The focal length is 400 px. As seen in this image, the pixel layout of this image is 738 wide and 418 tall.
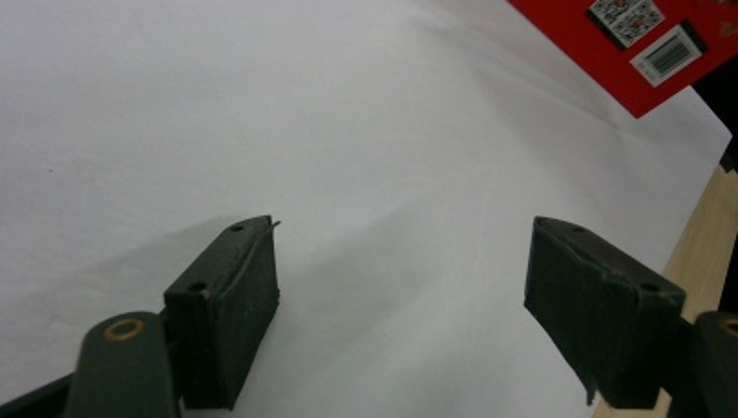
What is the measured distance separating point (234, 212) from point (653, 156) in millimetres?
322

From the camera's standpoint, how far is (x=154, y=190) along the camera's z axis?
0.334 ft

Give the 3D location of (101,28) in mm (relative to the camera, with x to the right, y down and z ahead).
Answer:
(-78, -53, 115)

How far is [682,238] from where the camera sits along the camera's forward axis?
0.852 ft

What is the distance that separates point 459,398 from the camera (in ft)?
0.390

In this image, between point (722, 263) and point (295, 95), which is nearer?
point (295, 95)

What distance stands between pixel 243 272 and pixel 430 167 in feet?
0.345

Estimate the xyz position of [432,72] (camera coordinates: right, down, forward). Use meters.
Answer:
(0.031, -0.067, 0.194)

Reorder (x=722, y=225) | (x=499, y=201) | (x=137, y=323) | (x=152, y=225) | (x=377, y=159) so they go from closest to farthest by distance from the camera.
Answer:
(x=137, y=323) → (x=152, y=225) → (x=377, y=159) → (x=499, y=201) → (x=722, y=225)

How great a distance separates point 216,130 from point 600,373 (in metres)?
0.113

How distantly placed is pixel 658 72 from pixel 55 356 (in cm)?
32.8

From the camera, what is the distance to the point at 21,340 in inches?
3.01

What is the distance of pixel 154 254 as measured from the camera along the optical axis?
0.095 meters

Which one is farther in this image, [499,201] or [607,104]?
[607,104]

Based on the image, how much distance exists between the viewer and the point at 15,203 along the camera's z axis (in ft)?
0.282

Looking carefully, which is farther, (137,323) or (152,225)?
(152,225)

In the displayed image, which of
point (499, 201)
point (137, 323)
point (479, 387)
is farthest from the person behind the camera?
point (499, 201)

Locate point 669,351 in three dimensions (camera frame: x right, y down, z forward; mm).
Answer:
(48, 23, 62)

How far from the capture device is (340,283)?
0.117 meters

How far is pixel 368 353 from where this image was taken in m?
0.111

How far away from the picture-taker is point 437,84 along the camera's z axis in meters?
0.192

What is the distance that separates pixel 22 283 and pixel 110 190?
0.087 ft

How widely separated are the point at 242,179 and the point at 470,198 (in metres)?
0.093
